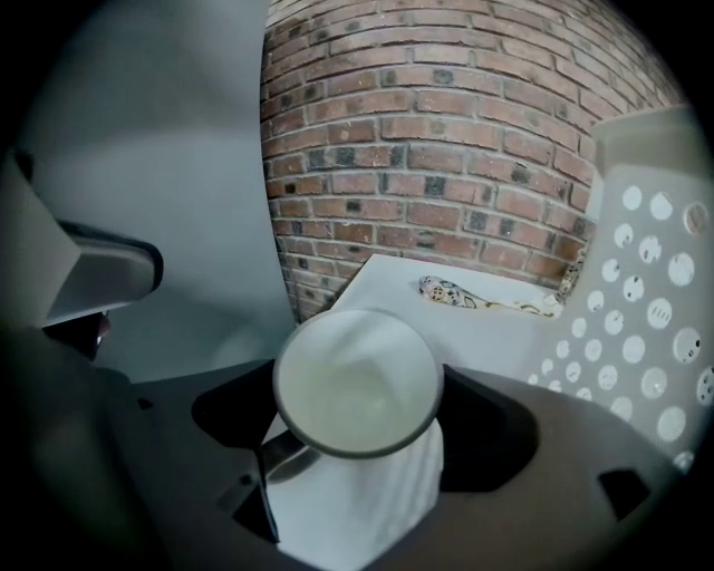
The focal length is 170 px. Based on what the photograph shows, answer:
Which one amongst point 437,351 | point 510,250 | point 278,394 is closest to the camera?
point 278,394

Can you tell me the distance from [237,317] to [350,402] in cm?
40.9

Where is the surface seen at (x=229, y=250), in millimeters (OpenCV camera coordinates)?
(-279, -73, 311)

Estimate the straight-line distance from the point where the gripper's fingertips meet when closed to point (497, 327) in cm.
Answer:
23.7

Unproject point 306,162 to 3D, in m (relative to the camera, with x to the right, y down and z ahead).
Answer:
(-0.129, -0.305, 0.358)

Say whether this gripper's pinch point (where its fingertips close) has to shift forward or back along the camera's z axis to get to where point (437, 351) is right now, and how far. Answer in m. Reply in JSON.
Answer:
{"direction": "forward", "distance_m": 0.074}

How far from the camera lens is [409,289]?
0.29 meters

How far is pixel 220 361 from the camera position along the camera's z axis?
12.32 inches

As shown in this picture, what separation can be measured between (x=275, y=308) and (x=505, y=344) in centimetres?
55.3

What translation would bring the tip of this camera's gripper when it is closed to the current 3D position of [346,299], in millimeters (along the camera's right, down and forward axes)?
(-11, -28, 160)

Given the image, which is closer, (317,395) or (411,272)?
(317,395)

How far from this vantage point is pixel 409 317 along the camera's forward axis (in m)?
0.23

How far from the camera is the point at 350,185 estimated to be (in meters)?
0.36

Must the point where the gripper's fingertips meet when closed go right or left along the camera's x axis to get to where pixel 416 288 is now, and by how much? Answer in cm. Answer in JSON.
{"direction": "right", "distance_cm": 11.2}

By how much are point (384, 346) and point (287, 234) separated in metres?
0.51

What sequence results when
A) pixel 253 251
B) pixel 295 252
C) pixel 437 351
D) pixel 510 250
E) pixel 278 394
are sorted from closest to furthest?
1. pixel 278 394
2. pixel 437 351
3. pixel 510 250
4. pixel 253 251
5. pixel 295 252

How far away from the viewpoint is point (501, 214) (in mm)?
272

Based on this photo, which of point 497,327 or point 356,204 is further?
point 356,204

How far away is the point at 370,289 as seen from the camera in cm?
28.9

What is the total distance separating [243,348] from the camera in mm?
383

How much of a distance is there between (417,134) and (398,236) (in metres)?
0.22

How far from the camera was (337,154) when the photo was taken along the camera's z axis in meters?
0.33

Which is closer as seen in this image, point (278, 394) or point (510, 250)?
point (278, 394)

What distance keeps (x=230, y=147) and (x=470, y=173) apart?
19.13 inches

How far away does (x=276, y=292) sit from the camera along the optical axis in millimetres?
484

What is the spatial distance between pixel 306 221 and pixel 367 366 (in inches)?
17.86

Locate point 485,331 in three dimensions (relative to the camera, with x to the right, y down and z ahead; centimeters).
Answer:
(18.1, 6.7, 20.0)
